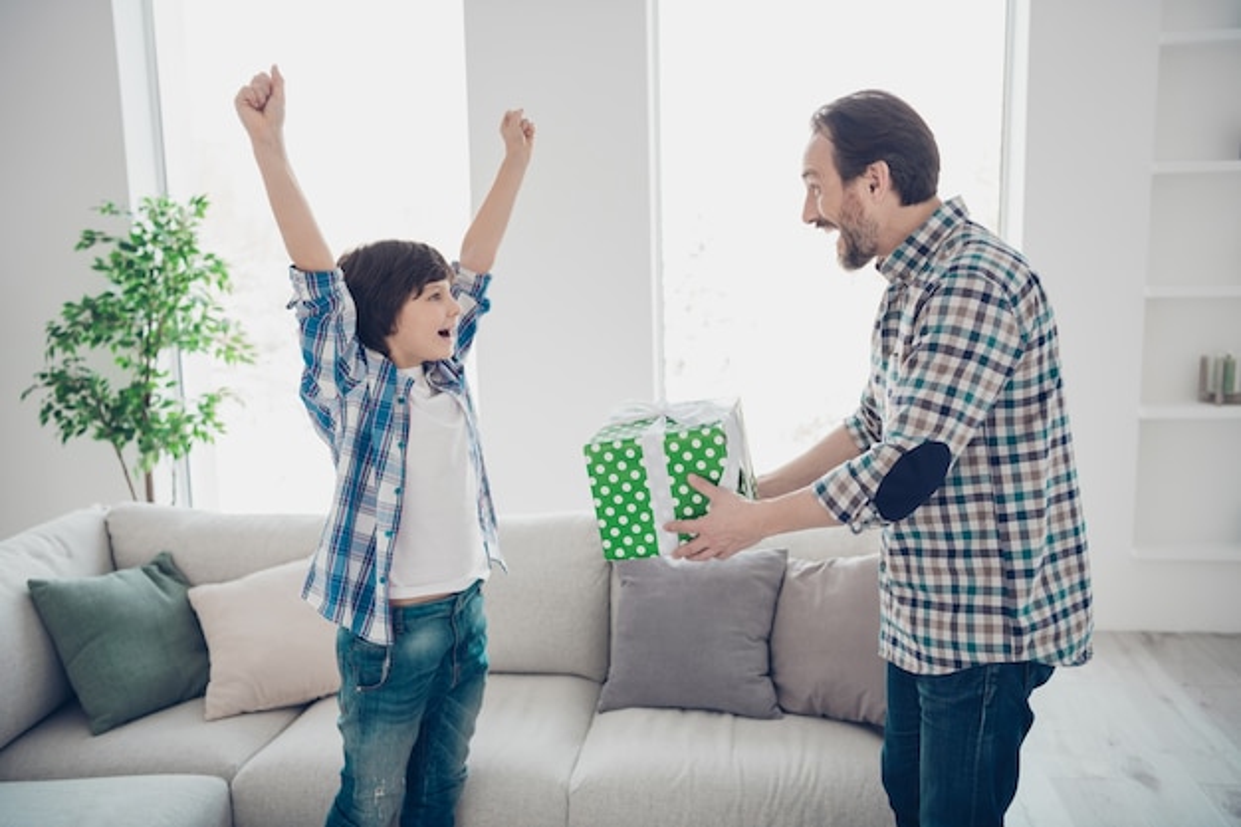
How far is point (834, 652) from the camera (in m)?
2.121
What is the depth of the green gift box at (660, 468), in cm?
156.5
